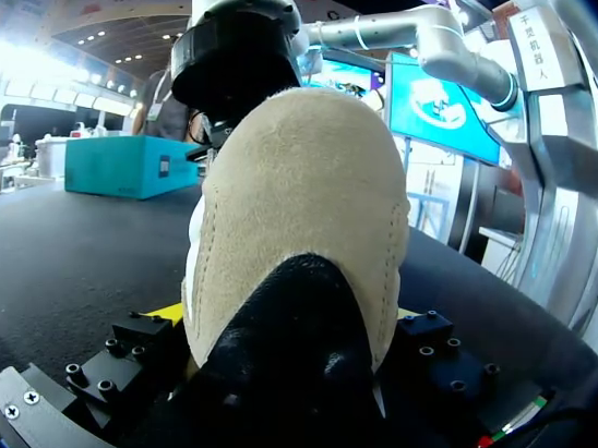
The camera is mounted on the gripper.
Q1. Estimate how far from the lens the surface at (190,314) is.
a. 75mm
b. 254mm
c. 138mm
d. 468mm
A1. a.

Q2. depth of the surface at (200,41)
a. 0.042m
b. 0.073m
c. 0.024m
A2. b.

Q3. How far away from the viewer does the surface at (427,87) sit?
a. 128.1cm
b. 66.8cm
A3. a.

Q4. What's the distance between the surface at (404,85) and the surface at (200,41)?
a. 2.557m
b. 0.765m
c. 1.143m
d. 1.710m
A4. d.

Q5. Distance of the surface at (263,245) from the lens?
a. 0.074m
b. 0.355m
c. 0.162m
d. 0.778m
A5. a.

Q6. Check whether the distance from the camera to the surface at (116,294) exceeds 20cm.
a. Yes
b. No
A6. b.

